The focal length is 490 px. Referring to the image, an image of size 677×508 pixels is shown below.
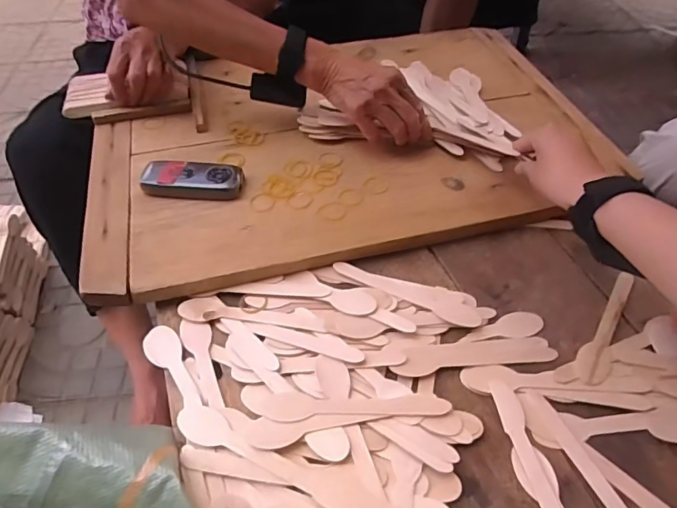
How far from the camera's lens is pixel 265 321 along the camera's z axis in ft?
1.58

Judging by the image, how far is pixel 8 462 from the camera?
36.0 centimetres

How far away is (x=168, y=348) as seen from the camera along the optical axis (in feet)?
1.54

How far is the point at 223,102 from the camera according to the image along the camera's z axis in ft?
2.28

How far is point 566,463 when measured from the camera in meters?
0.39

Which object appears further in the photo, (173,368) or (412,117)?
(412,117)

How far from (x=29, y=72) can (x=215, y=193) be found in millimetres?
1575

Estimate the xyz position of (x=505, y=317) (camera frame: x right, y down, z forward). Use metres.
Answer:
(0.165, 0.062, 0.484)

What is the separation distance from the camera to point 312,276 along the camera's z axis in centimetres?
51.5

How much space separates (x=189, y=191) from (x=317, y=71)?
0.21 m

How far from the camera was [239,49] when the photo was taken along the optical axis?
0.59 m

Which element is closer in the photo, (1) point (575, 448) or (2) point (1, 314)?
(1) point (575, 448)

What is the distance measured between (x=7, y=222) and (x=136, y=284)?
646mm

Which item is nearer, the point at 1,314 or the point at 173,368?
the point at 173,368

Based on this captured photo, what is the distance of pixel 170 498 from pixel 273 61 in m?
0.47

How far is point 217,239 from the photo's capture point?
0.52m

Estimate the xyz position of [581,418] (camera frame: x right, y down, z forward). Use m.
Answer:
(0.206, 0.139, 0.414)

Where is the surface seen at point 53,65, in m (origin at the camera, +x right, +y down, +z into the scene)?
(-1.008, -0.668, 1.781)

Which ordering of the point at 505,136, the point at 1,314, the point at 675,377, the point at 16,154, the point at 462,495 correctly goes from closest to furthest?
the point at 462,495, the point at 675,377, the point at 505,136, the point at 16,154, the point at 1,314

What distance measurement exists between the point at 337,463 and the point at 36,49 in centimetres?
207.9

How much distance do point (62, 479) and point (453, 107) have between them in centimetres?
58.9

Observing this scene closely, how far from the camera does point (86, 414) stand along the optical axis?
859 millimetres

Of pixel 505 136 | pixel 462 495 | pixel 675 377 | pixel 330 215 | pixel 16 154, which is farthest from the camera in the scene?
pixel 16 154
